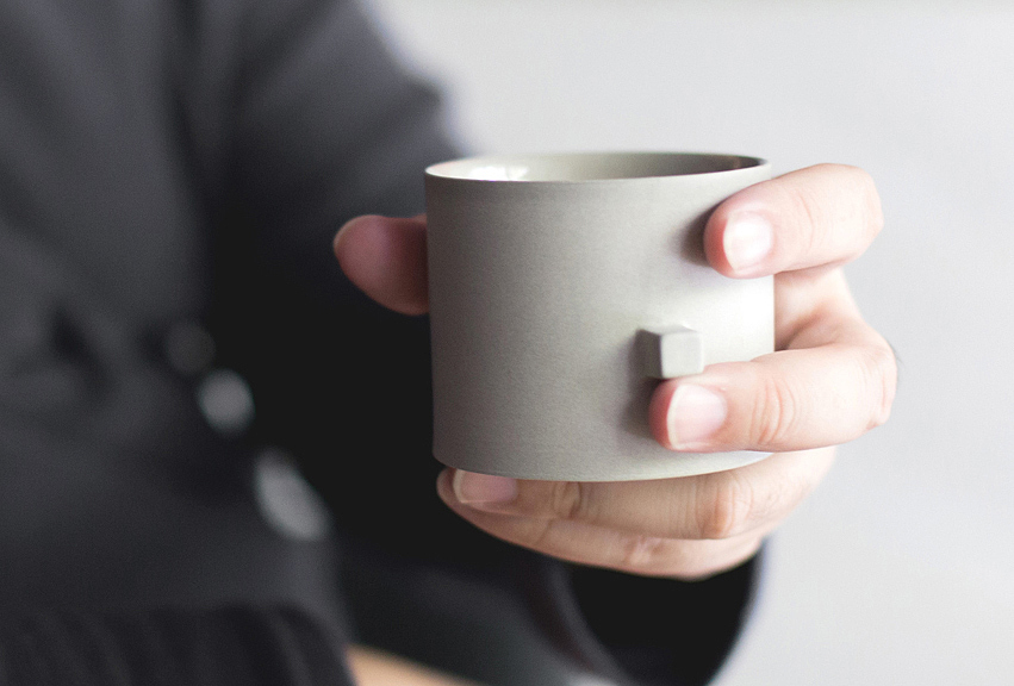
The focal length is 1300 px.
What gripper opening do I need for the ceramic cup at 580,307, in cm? It's about 8.1 centimetres across.
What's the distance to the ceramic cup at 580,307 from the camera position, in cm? Estimated at 27.3 centimetres.
